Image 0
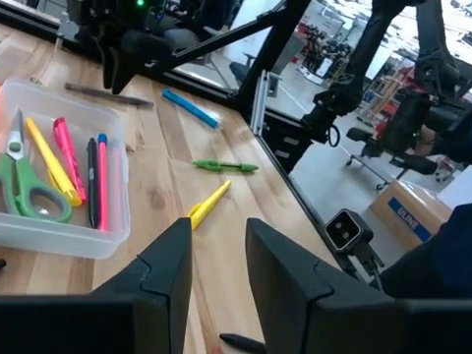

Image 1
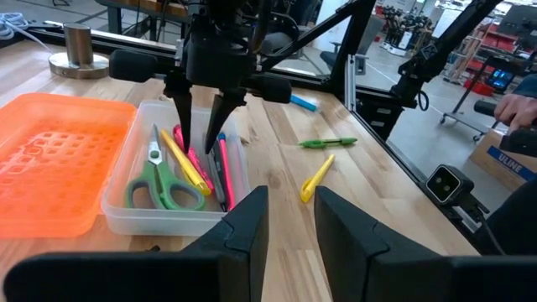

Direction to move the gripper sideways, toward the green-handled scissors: left.
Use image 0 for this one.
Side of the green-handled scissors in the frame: left.
